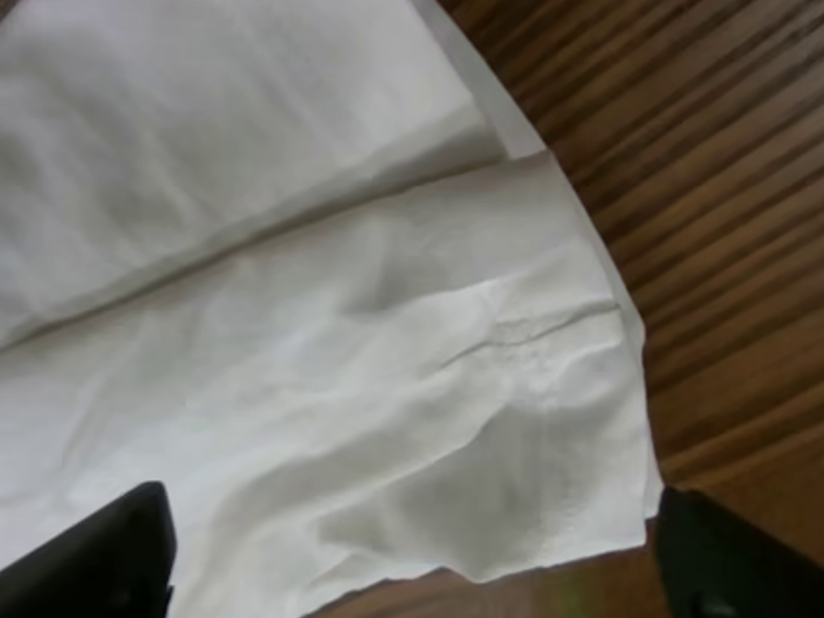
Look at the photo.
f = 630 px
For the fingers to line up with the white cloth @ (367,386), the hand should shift 15 mm to the left.
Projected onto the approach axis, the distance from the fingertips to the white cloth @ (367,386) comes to 54 mm.
